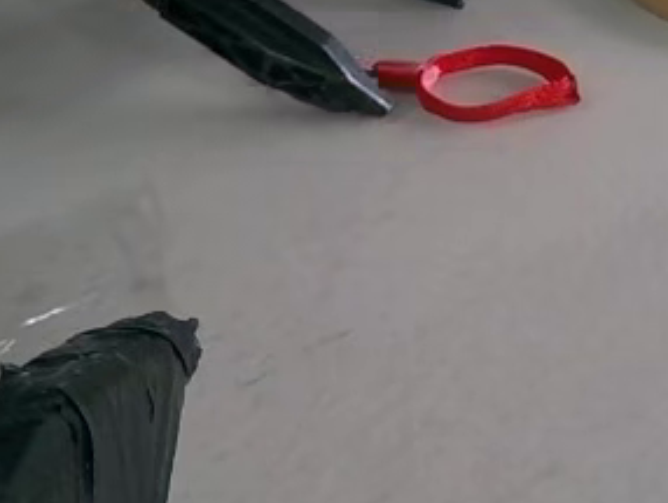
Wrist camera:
**Which object, the spot at pixel [85, 340] or the spot at pixel [589, 87], has more distance to the camera?**
The spot at pixel [589, 87]

**Estimate, in the real 3D scene, the distance from the spot at pixel [85, 340] to the spot at pixel [561, 97]. In inches, please.**
Approx. 8.7 inches

**How far does the camera sit from the spot at pixel [258, 431], in inches?**
Approx. 9.1 inches

**How much more distant than the spot at pixel [461, 298] is the spot at pixel [561, 97], in inches?**
Approx. 1.5 inches

**Give the depth of the spot at pixel [227, 24] relative to the camera. In inches, please.**
Approx. 11.4 inches

